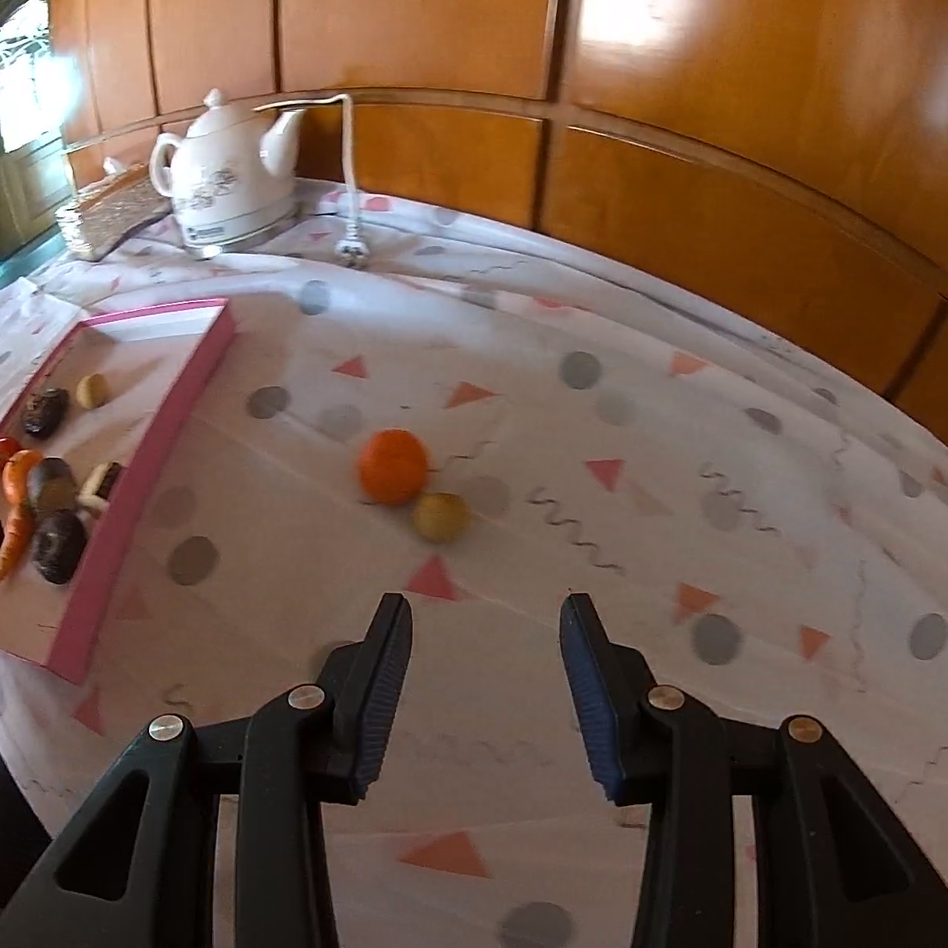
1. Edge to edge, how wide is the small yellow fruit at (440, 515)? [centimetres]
3.1 centimetres.
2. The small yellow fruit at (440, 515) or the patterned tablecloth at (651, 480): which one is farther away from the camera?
The patterned tablecloth.
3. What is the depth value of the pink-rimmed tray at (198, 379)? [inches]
11.5 inches.
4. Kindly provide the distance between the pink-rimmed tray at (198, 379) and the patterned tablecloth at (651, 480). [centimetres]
31.2 centimetres.
